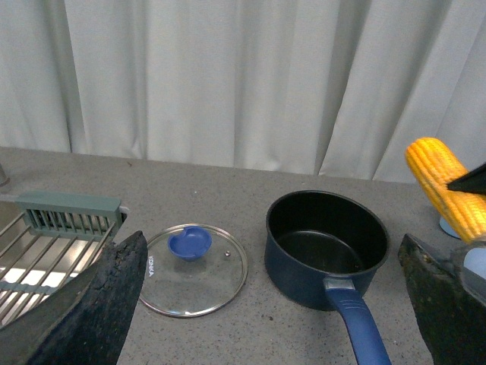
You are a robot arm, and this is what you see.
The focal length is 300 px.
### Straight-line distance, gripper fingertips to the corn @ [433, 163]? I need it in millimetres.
302 mm

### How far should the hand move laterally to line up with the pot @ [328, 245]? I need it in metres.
Right: 0.133 m

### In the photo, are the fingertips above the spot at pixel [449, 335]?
Yes

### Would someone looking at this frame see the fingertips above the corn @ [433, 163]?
No

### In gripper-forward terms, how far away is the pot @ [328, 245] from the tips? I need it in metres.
0.308 m

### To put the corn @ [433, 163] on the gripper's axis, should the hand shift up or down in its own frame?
Down

